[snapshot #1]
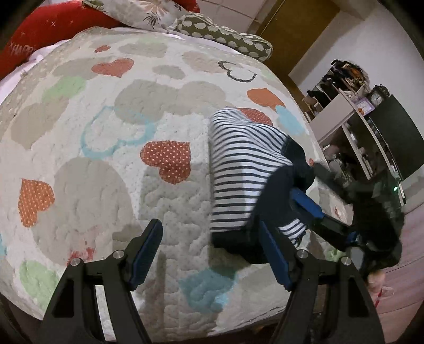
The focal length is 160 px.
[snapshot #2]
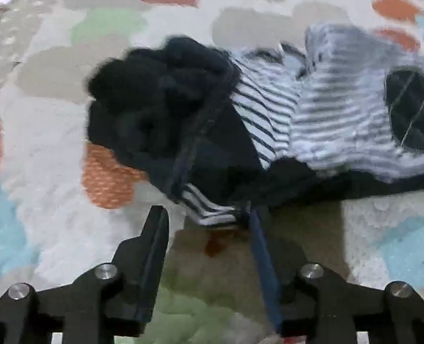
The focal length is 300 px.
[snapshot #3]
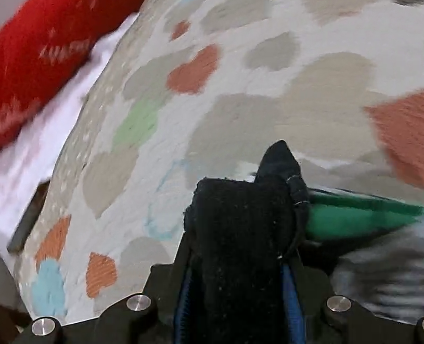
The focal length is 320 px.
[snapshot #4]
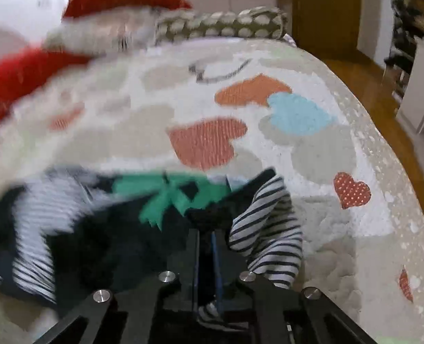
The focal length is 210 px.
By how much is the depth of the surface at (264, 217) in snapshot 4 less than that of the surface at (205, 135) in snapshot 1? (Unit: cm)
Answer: 9.6 cm
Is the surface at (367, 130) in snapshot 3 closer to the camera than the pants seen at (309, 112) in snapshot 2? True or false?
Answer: false
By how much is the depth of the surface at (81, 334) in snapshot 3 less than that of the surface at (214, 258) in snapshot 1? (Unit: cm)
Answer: 7.5 cm
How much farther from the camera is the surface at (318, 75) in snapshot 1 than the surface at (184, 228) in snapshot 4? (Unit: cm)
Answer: 166.9 cm
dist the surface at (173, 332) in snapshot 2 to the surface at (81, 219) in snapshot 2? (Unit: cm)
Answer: approximately 9.0 cm
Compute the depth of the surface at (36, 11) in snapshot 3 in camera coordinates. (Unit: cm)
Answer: approximately 67.2 cm
